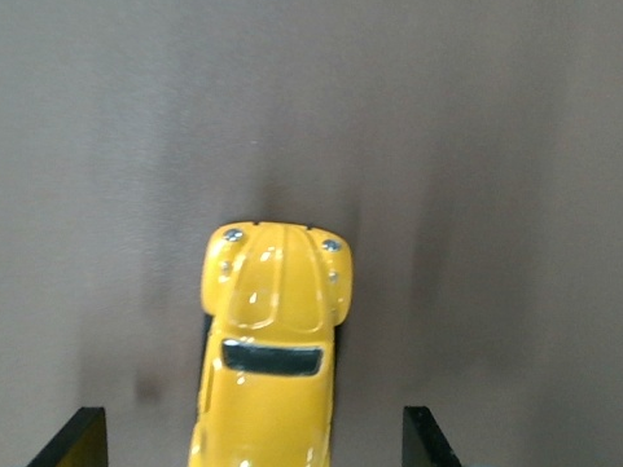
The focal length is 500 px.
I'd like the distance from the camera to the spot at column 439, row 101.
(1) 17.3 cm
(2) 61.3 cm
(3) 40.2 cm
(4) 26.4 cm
(1) 17.3 cm
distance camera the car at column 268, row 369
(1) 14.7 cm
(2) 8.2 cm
(1) 14.7 cm
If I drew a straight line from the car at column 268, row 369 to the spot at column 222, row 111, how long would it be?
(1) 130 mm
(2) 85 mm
(2) 85 mm
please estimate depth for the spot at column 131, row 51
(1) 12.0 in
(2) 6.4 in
(2) 6.4 in
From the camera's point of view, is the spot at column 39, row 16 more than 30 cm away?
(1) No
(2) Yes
(1) No
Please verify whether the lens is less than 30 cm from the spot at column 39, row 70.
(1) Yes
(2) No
(1) Yes
